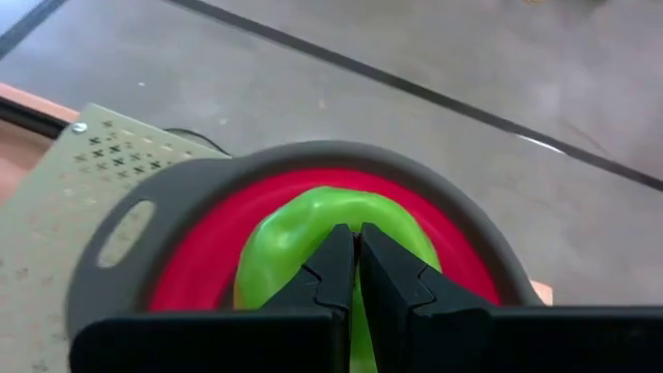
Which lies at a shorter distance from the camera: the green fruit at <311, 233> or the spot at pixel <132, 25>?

Should be the green fruit at <311, 233>.

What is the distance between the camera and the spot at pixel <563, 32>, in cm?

About 207.6 cm from the camera.

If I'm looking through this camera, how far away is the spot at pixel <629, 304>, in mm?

Roughly 1376 mm from the viewpoint.

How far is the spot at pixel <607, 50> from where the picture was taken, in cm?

Around 207.6 cm.

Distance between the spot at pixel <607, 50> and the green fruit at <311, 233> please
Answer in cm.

Approximately 275.1 cm.

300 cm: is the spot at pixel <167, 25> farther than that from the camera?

no

